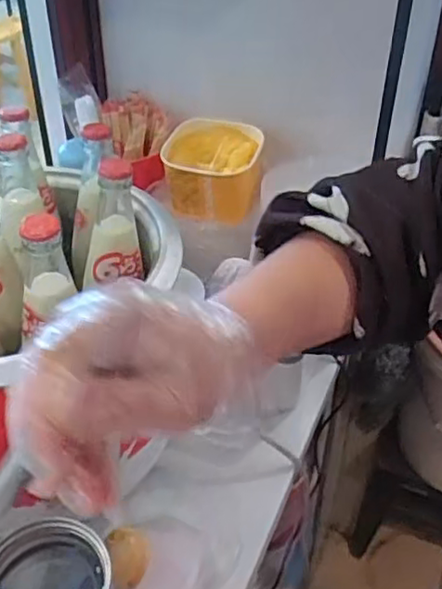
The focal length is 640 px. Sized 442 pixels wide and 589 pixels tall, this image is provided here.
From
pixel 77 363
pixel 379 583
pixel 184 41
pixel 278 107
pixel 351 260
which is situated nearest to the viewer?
pixel 77 363

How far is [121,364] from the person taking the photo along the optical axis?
27.8 cm

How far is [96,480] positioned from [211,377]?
0.224ft

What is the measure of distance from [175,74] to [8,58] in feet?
5.526

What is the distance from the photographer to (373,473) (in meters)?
1.417

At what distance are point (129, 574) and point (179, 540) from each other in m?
0.057

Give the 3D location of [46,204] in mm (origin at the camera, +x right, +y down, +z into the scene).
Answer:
(-164, -85, 593)

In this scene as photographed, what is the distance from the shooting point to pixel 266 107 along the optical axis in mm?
1107

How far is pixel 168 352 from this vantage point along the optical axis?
28.4 cm

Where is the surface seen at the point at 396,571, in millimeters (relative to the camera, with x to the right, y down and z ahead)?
(403, 634, 1507)

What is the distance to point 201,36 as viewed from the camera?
0.852m

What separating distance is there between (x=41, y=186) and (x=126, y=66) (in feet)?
1.392

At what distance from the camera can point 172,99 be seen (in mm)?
1058

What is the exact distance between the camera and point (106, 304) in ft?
0.898

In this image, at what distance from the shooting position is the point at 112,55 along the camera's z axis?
921 millimetres

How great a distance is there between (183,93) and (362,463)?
89.9 centimetres

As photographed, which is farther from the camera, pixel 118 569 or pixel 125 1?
pixel 125 1

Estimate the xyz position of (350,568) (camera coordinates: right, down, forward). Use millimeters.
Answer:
(296, 626, 1506)

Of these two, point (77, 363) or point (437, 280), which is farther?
point (437, 280)

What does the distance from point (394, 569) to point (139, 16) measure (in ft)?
4.320

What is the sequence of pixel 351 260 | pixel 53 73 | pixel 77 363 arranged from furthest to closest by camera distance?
pixel 53 73 > pixel 351 260 > pixel 77 363

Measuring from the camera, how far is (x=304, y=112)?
1.148 metres

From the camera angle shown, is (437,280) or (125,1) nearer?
(437,280)
